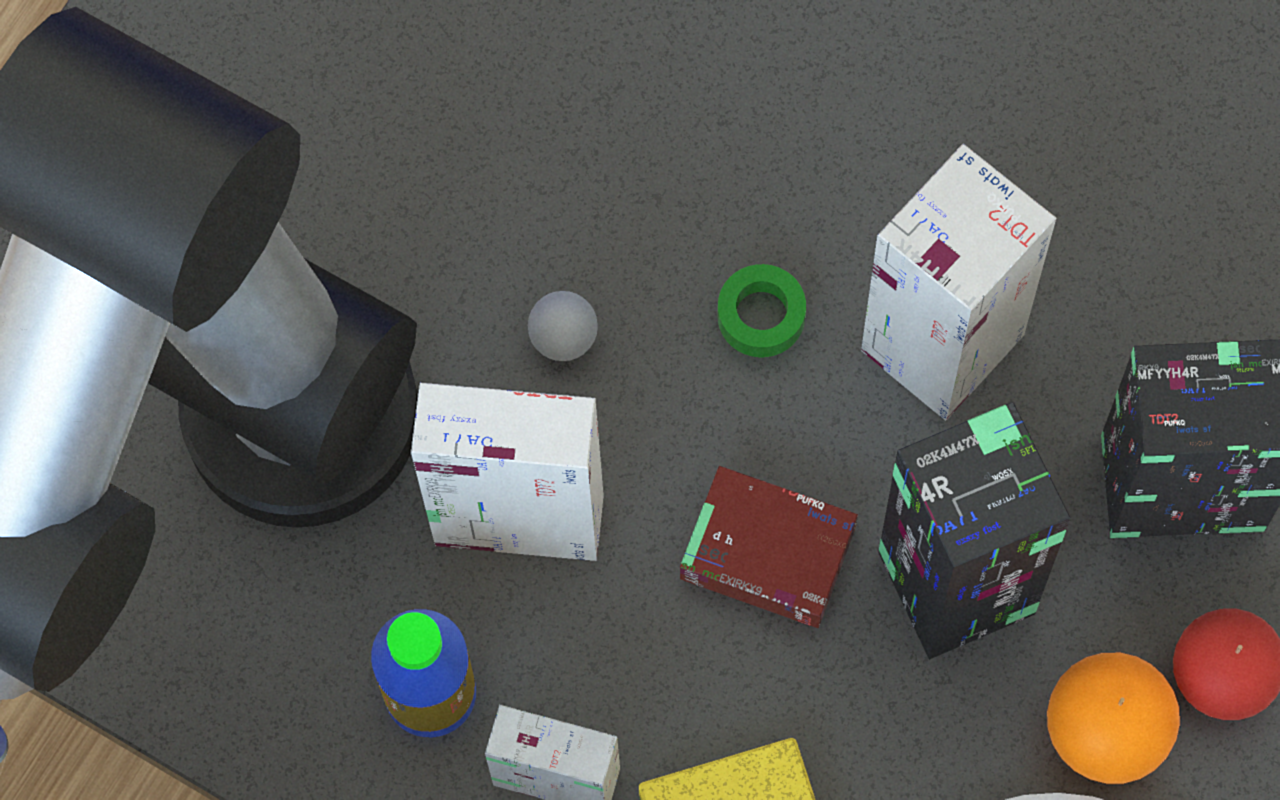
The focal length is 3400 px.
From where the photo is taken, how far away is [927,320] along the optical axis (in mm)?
1964

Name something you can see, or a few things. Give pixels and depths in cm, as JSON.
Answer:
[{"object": "box", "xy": [1194, 440], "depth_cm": 190.4}]

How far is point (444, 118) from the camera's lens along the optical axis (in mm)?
2153

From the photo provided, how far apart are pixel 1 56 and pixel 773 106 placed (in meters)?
1.24

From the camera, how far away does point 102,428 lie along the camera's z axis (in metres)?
1.66

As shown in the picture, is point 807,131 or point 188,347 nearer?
point 188,347

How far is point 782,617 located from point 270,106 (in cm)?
46.4

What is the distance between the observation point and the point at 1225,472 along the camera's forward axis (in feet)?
6.36

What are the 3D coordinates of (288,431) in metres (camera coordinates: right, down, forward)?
(-0.199, 0.018, 1.930)

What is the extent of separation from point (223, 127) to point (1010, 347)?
0.68 meters

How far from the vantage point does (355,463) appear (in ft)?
6.71

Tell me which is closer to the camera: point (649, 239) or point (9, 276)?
point (9, 276)

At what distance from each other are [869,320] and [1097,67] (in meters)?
0.25

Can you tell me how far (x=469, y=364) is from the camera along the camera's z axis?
2.10m

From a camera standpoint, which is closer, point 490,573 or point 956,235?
point 956,235

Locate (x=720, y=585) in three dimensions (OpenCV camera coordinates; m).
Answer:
(0.048, 0.111, 2.033)

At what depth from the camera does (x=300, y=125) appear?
2.15 meters

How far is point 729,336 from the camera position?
6.855ft
